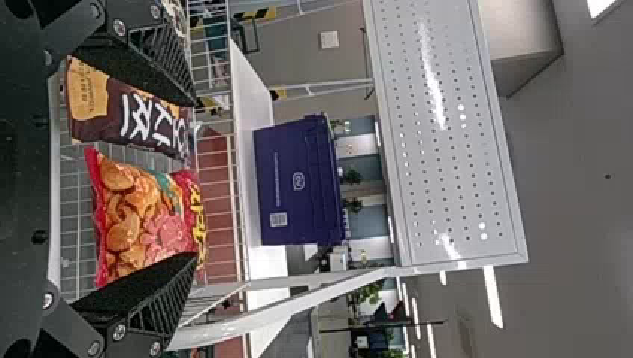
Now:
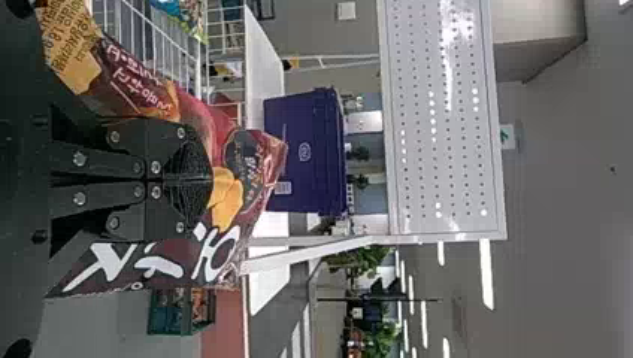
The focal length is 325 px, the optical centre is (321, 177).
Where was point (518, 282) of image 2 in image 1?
[526, 298]
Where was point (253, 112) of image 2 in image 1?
[242, 144]
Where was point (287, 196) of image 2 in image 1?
[283, 227]
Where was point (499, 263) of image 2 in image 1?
[503, 279]
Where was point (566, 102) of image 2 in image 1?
[552, 113]
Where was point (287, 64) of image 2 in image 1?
[275, 95]
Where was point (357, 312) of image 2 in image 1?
[362, 341]
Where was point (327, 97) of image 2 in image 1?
[318, 124]
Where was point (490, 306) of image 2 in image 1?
[499, 325]
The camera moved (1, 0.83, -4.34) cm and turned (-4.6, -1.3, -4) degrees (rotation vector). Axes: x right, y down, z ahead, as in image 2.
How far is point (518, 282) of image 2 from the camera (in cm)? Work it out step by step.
In image 1: (526, 298)
Lens distortion: small
Corrected for the turn = (526, 298) rotated by (4.6, 1.3, 4) degrees = (523, 284)
Disparity in x = 523 − 518 = 5 px, too small to triangulate
Estimated depth ≈ 307.0 cm
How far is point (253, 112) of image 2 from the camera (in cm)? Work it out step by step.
In image 1: (242, 144)
Lens distortion: small
Corrected for the turn = (242, 144) rotated by (4.6, 1.3, 4) degrees = (252, 112)
Disparity in x = 252 − 253 = -1 px, too small to triangulate
Estimated depth ≈ 128.6 cm
